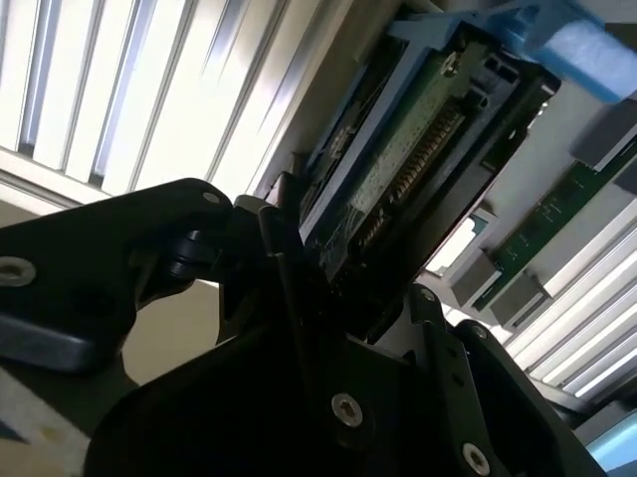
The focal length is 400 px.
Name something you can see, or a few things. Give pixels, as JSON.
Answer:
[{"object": "disk", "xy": [399, 168]}]

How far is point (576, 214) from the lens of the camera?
0.213 meters

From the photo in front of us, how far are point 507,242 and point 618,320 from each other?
0.434ft

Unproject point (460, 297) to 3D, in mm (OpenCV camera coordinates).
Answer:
(94, 40, 257)

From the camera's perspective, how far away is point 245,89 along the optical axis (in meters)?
0.212

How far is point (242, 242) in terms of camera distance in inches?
4.20

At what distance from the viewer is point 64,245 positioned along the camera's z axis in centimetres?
7.3

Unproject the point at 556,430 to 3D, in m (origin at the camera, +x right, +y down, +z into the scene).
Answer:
(0.053, 0.043, 0.085)

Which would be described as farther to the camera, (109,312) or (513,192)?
(513,192)

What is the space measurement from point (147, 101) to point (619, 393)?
429 mm

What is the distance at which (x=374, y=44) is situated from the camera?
6.83 inches

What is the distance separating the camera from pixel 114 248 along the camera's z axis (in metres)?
0.078

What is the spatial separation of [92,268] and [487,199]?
0.220 m

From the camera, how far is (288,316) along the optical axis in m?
0.081

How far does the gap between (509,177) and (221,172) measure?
0.169 metres

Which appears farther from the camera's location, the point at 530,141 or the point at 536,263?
the point at 536,263

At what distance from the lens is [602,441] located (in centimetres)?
31.1

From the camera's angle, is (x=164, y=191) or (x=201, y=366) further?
(x=164, y=191)
